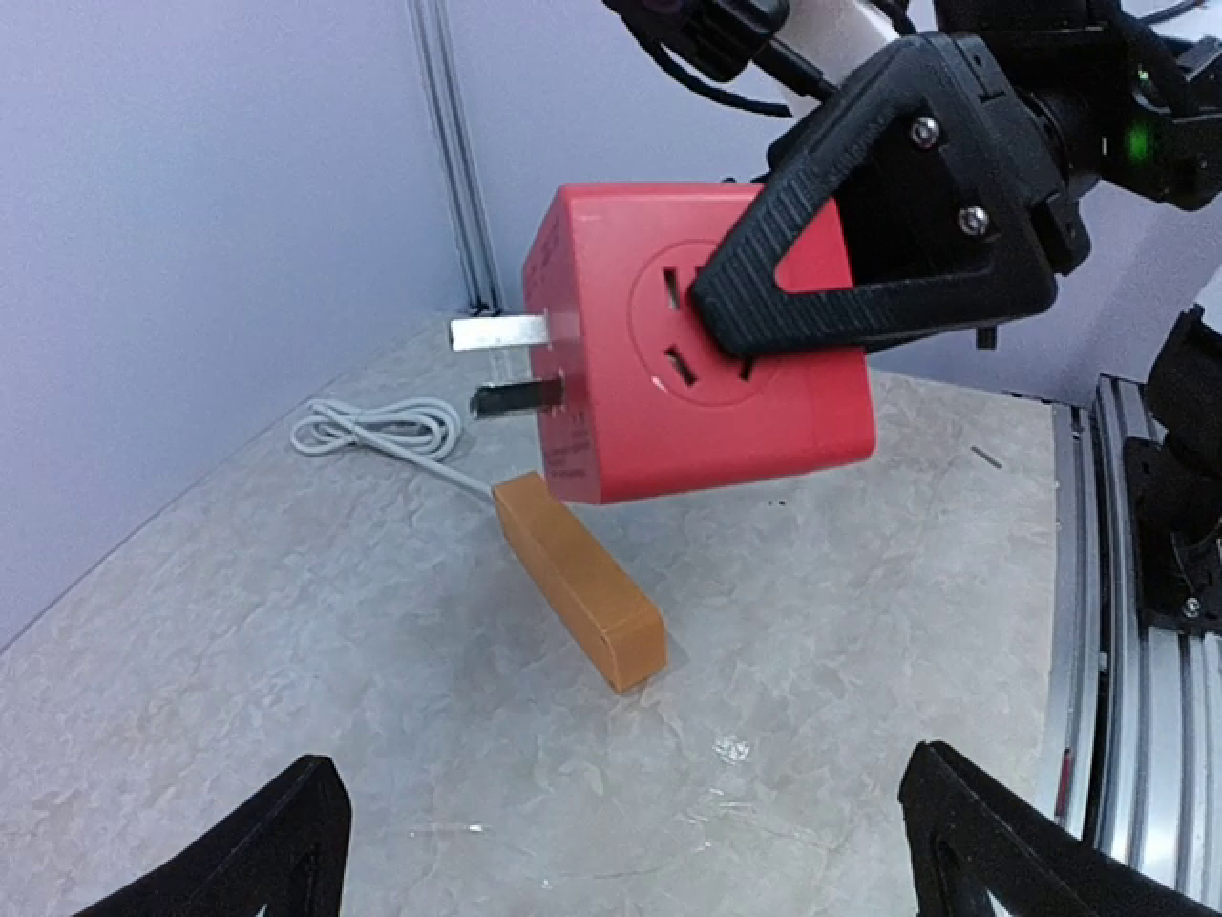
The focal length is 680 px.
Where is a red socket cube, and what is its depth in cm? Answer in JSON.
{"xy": [650, 409], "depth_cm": 11.7}
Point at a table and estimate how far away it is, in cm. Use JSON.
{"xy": [289, 633], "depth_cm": 40.6}
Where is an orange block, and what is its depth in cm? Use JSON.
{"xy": [583, 583], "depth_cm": 34.7}
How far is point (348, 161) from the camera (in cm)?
64.5
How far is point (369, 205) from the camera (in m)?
0.686
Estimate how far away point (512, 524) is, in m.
0.413
